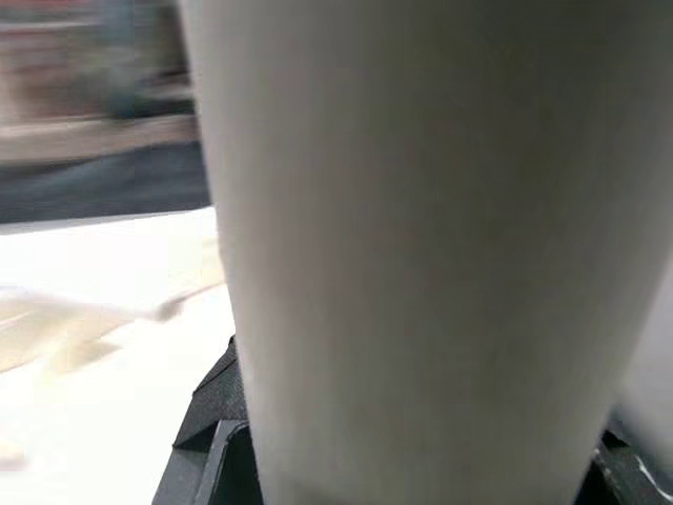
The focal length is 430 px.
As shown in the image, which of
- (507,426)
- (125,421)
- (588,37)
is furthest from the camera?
(125,421)

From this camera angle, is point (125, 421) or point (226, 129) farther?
point (125, 421)

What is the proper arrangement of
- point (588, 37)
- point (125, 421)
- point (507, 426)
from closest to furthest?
point (588, 37) < point (507, 426) < point (125, 421)

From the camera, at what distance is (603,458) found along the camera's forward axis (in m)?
0.062

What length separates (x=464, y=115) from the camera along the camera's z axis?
34mm

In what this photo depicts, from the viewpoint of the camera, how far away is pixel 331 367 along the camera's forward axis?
5.1 centimetres

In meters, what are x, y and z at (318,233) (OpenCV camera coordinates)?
(-0.002, -0.002, 0.043)

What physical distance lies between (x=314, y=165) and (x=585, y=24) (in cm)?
2.4

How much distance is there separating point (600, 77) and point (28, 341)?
1.041 feet

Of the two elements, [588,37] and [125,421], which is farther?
[125,421]

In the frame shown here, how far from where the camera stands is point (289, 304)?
0.161 feet

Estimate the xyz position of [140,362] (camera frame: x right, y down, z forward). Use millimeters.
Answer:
(-115, 65, 244)

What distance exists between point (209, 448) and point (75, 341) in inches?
9.60

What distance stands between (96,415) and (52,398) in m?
0.032

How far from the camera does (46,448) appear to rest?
199 millimetres

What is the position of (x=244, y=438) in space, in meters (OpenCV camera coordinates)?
(-0.014, 0.028, 0.063)

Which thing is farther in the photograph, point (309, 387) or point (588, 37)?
point (309, 387)

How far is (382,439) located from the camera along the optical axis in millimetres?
55

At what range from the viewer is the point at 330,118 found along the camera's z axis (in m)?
0.037

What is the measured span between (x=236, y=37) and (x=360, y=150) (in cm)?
1.5

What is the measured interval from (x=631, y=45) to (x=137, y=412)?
241 mm

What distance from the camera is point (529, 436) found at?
5.4 cm

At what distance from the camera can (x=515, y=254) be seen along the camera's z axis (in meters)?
0.039
